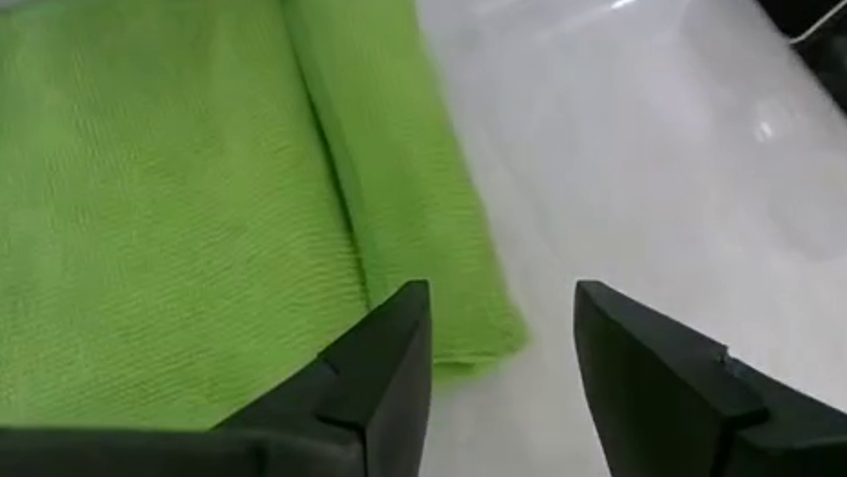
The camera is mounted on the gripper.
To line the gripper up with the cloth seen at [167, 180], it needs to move 8.5 centimeters left.
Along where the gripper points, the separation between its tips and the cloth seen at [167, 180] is 5.1 centimeters.
